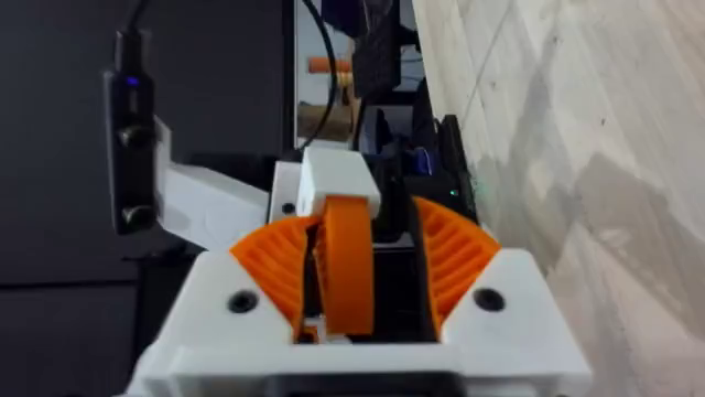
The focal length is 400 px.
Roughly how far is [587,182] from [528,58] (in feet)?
0.375

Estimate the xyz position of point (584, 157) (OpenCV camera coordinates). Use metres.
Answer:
(0.138, -0.022, 0.245)

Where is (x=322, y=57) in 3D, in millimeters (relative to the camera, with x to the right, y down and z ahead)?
(-186, -715, 2135)

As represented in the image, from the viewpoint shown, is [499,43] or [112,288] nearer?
[499,43]

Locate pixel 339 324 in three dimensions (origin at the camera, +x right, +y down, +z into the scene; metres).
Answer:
(-0.007, 0.049, 0.150)

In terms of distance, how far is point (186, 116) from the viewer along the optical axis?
2.242 metres

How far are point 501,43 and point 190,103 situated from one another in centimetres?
222.5

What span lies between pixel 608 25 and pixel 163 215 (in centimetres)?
31.8

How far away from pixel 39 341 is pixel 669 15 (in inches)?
96.68

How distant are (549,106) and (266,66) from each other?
2.314 m

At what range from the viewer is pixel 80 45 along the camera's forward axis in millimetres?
2187

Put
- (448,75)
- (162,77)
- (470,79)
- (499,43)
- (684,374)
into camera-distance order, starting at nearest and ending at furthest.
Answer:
(684,374), (499,43), (470,79), (448,75), (162,77)

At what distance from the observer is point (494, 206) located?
366 mm

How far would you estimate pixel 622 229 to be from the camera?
216 mm

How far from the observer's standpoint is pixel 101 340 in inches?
73.55

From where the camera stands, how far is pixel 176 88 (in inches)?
89.34

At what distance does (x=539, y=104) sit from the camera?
0.292m

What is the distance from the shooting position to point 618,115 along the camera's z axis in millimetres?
217

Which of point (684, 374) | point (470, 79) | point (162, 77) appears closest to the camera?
point (684, 374)

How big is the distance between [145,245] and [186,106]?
2.614 ft

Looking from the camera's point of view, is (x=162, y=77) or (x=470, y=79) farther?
(x=162, y=77)

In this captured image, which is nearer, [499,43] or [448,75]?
[499,43]

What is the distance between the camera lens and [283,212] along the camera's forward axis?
10.32 inches
